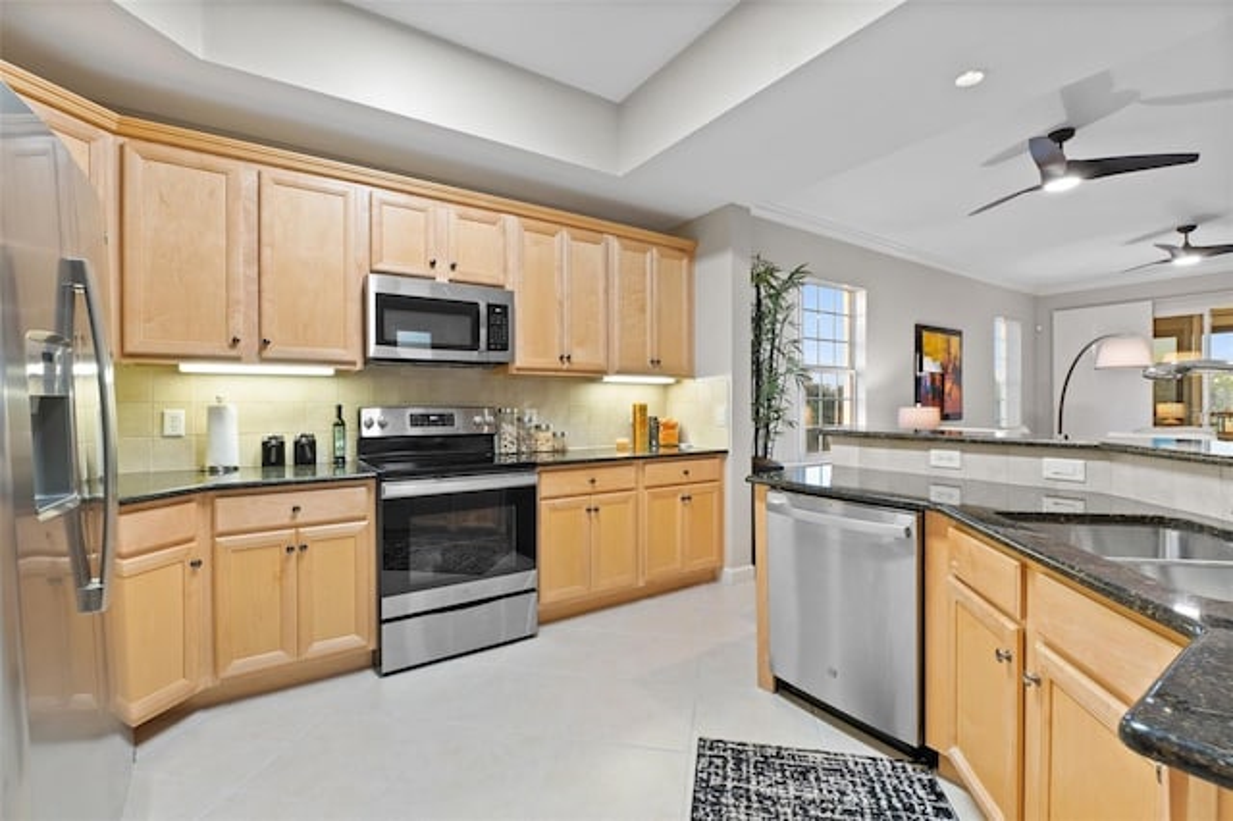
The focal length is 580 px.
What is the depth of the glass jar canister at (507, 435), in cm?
358.4
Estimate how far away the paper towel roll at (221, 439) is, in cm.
263.9
